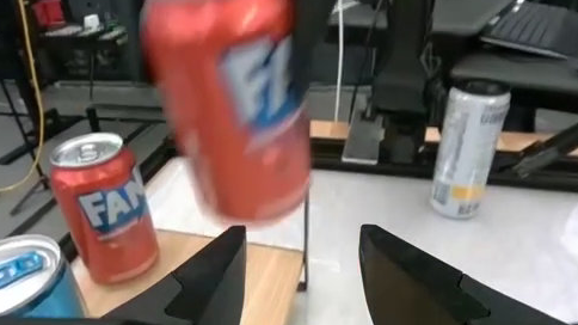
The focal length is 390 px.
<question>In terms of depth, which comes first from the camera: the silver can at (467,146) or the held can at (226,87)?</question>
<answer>I'd say the held can.</answer>
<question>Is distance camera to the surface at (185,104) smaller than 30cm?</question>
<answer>yes</answer>
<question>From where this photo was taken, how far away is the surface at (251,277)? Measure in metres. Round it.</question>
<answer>It's roughly 0.33m from the lens.</answer>
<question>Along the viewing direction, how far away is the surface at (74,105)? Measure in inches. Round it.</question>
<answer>Approximately 117in.</answer>
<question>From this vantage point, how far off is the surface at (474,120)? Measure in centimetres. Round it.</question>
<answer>Maybe 40cm.</answer>
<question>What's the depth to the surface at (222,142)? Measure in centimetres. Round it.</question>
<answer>16cm, roughly.</answer>
